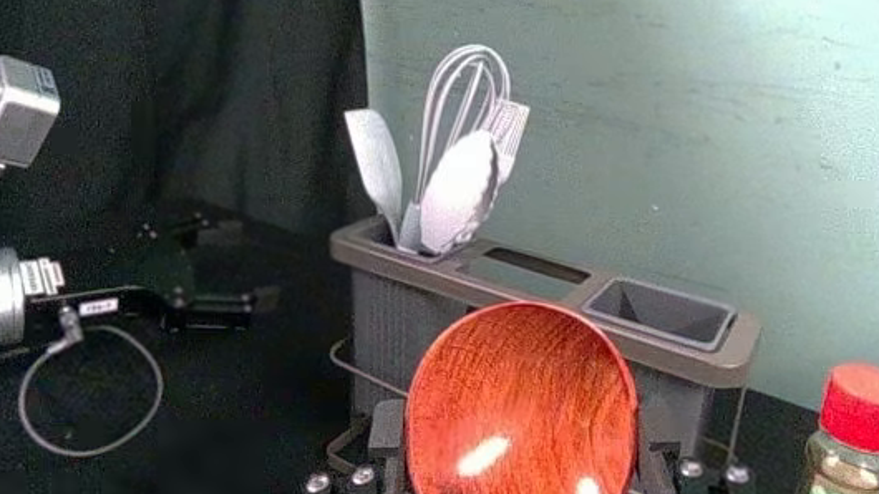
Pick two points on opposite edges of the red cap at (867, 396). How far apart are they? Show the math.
Real size ≈ 3.6 cm
Opposite edges: (855, 446), (875, 366)
Apparent size = √((875 − 855)² + (446 − 366)²) = 82 px
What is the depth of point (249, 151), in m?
1.002
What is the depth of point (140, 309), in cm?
42.7
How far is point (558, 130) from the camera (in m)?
0.925
